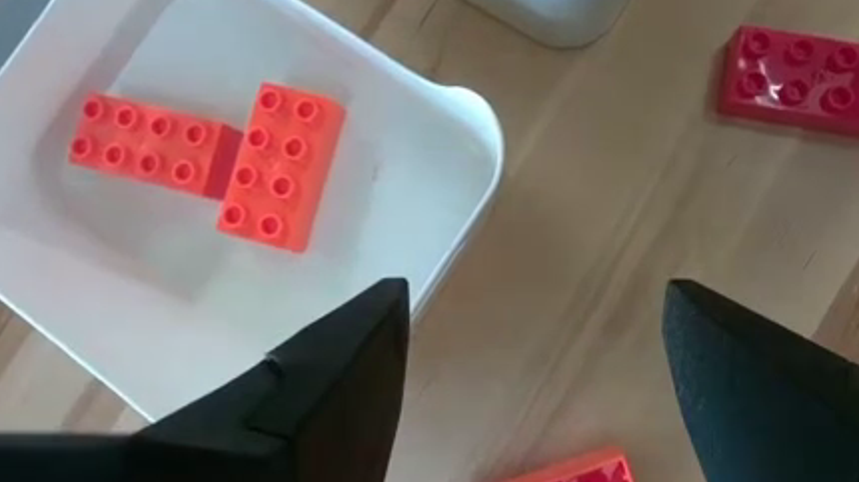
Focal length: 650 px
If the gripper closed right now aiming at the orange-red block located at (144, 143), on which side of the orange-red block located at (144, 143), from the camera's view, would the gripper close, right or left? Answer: Right.
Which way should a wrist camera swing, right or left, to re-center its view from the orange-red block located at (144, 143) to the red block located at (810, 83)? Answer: Right.
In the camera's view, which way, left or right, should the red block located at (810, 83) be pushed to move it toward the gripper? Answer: Left.
